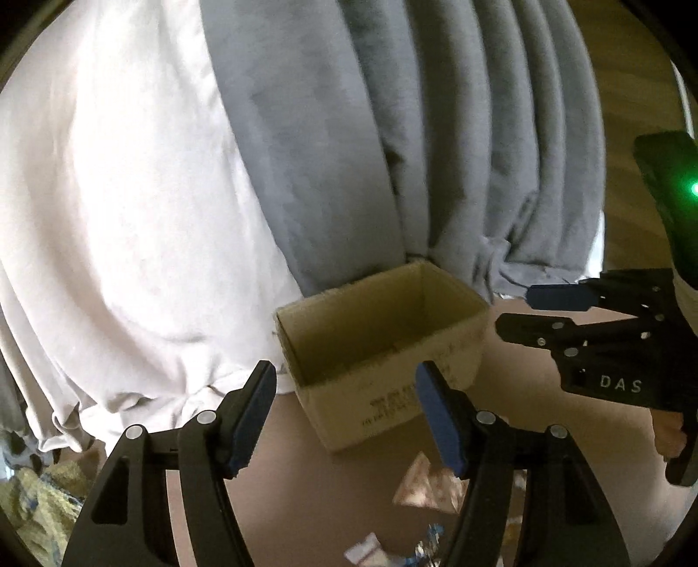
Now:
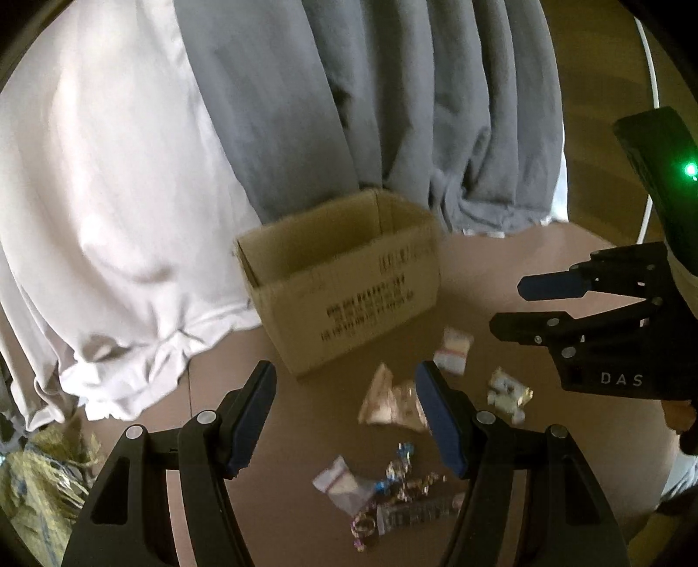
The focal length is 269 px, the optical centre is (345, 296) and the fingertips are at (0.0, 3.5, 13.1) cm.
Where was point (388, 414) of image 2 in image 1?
[422, 498]
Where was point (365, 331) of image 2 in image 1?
[406, 413]
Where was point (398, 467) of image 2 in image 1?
[426, 545]
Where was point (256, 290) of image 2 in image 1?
[303, 386]
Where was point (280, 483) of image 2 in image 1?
[312, 553]
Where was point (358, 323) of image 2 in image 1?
[400, 409]
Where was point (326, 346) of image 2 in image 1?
[365, 429]
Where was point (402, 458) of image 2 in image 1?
[430, 537]
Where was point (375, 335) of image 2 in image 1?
[415, 415]
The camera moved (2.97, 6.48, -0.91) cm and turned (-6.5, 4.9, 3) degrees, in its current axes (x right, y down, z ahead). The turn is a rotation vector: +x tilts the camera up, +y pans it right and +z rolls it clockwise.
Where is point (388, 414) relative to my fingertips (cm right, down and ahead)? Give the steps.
Match in image 1: (422, 498)
Lens distortion: too large to triangulate
Depth by eye ≈ 25.7 cm
Right of the camera ≈ 4.4 cm
Down from the camera ≈ 12.2 cm
From the fingertips = (right, down, depth) − fingertips = (4.4, 12.2, 25.7) − (0.0, 3.5, 13.1) = (4.4, 8.7, 12.6) cm
Between the fingers? no
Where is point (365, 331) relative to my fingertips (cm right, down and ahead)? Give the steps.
Match in image 1: (406, 413)
Lens distortion: too large to triangulate
Depth by eye ≈ 34.4 cm
Right of the camera = (x − centre x) × depth / focal length = (365 − 345) × 34.4 / 269 = 2.6 cm
Down from the camera = (y − centre y) × depth / focal length = (331 − 296) × 34.4 / 269 = 4.5 cm
From the fingertips = (right, down, depth) − fingertips = (2.6, 4.5, 34.4) − (0.0, 3.5, 13.1) = (2.6, 1.0, 21.3) cm
Between the fingers? no
